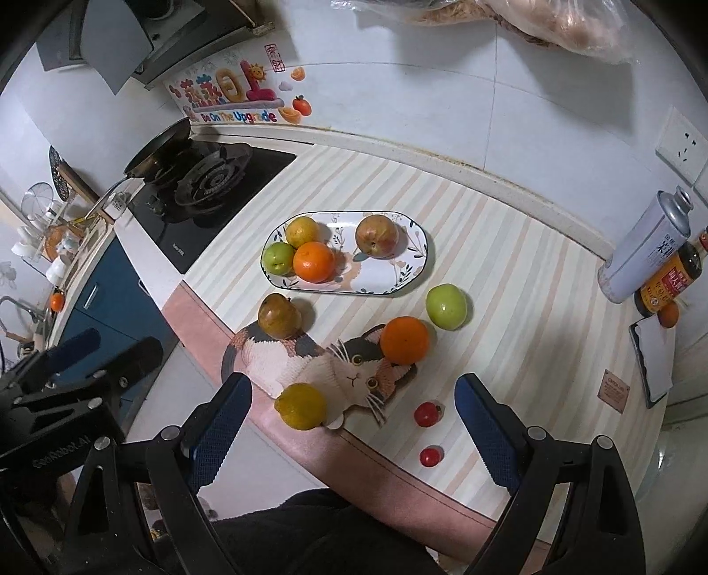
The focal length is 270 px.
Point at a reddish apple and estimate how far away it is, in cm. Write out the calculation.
Pixel: (377, 236)
Edge pixels: (377, 214), (377, 258)
Apparent span = 258 − 214 = 44 px
Real span ≈ 6.6 cm
Depth = focal length × real span ÷ apparent span = 270 × 6.6 ÷ 44 = 40.5 cm
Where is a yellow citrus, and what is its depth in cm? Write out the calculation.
Pixel: (302, 231)
Edge pixels: (285, 238), (317, 225)
Apparent span = √((317 − 285)² + (238 − 225)²) = 35 px
Real span ≈ 5.8 cm
Depth = focal length × real span ÷ apparent span = 270 × 5.8 ÷ 35 = 44.7 cm
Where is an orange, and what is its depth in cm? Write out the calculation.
Pixel: (314, 261)
Edge pixels: (293, 262), (336, 262)
Apparent span = 336 − 293 = 43 px
Real span ≈ 6.6 cm
Depth = focal length × real span ÷ apparent span = 270 × 6.6 ÷ 43 = 41.4 cm
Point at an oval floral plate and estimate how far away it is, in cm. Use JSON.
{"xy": [414, 270], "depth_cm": 39.8}
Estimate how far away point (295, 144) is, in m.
0.653
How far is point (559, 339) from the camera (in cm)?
32.4
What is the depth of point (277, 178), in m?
0.596
